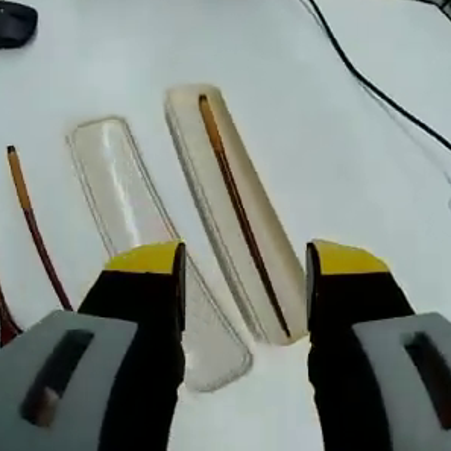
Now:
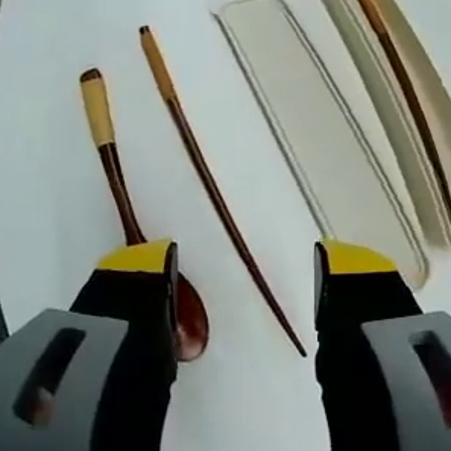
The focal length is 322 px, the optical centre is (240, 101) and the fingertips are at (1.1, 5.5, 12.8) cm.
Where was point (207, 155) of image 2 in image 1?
[54, 260]
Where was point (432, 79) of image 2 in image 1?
[260, 194]
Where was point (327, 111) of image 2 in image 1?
[152, 227]
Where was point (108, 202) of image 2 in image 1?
out of view
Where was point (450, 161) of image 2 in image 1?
[279, 264]
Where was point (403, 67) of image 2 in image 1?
[234, 182]
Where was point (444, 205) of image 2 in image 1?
[270, 304]
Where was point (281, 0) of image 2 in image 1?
[124, 121]
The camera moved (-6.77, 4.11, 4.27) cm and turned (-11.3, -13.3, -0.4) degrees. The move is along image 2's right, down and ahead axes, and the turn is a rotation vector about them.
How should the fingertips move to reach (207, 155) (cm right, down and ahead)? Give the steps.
Same point in image 1: (54, 260)
Lens distortion: too large to triangulate
Depth ≈ 18.4 cm
Right of the camera = (x - centre x) * depth / focal length = (207 - 240) * 18.4 / 322 = -1.9 cm
Down from the camera = (y - centre y) * depth / focal length = (155 - 101) * 18.4 / 322 = 3.1 cm
From the fingertips = (right, down, depth) - fingertips = (-1.9, 3.1, 18.4) - (1.1, 5.5, 12.8) = (-3.0, -2.4, 5.6) cm
If I closed now, would that point be between the fingertips? no
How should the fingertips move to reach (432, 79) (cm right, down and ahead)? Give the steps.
Same point in image 1: (260, 194)
Lens distortion: too large to triangulate
Depth ≈ 21.1 cm
Right of the camera ≈ 14.4 cm
Down from the camera ≈ -1.6 cm
From the fingertips = (right, down, depth) - fingertips = (14.4, -1.6, 21.1) - (1.1, 5.5, 12.8) = (13.3, -7.1, 8.3) cm
If I closed now, would that point be between the fingertips? no
